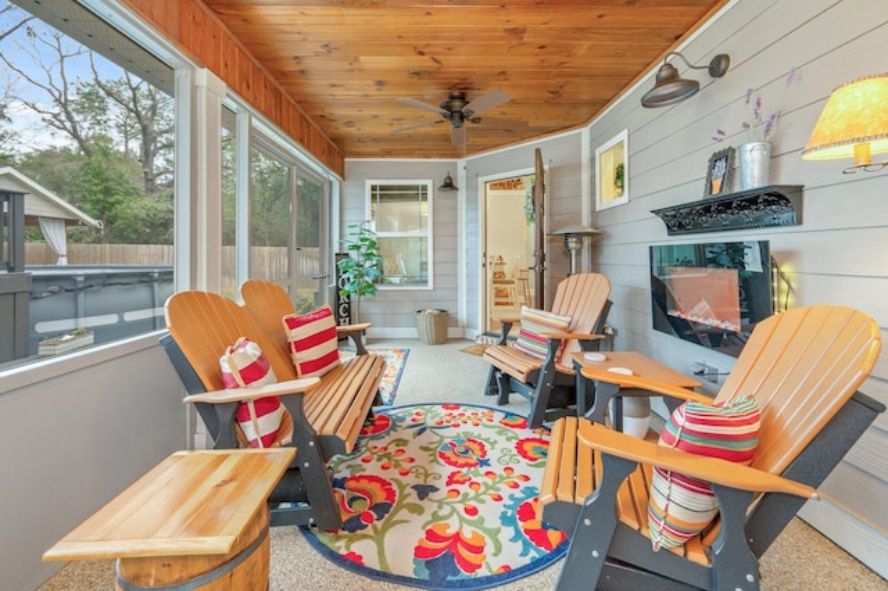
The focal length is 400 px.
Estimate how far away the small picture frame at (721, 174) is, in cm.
228.1
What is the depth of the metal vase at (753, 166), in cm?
199.7
